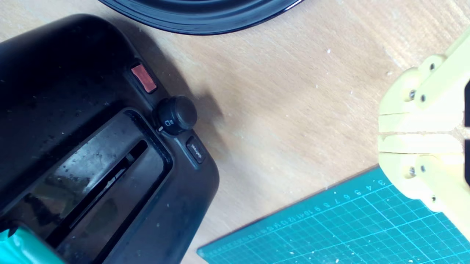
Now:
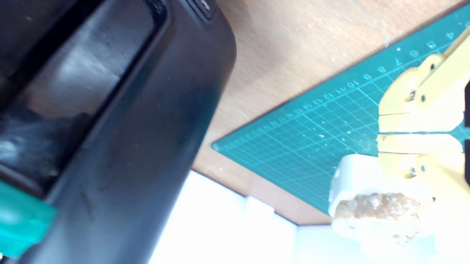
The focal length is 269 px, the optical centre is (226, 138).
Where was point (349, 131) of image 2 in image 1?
[312, 251]
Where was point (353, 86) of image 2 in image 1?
[309, 214]
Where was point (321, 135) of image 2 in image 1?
[291, 252]
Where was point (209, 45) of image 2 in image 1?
[198, 180]
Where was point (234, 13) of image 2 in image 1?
[221, 153]
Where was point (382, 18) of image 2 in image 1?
[319, 171]
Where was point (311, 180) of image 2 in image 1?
out of view
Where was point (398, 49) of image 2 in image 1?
[334, 192]
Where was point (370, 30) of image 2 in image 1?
[313, 177]
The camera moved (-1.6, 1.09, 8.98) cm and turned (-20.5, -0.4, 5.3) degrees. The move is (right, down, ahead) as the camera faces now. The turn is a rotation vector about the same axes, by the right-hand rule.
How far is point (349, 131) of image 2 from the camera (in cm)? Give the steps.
Match in image 1: (312, 251)
Lens distortion: small
With the camera's turn undone = (312, 251) rotated by (20.5, 0.4, -5.3) degrees = (313, 141)
Parallax in x = 313 - 349 = -36 px
Pixels from centre = 313 - 226 = 87 px
Depth = (focal length · move right - pixels from centre · move ahead) / parallax = (269 · (-1.6) - 87 · 8.98) / (-36) = (-430.4 - 781.26) / (-36) = -1211.66 / (-36) = 33.7 cm
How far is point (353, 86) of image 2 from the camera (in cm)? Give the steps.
Match in image 1: (309, 214)
Lens distortion: small
With the camera's turn undone = (309, 214) rotated by (20.5, 0.4, -5.3) degrees = (311, 108)
Parallax in x = 311 - 353 = -42 px
Pixels from centre = 311 - 226 = 85 px
Depth = (focal length · move right - pixels from centre · move ahead) / parallax = (269 · (-1.6) - 85 · 8.98) / (-42) = (-430.4 - 763.3) / (-42) = -1193.7 / (-42) = 28.4 cm
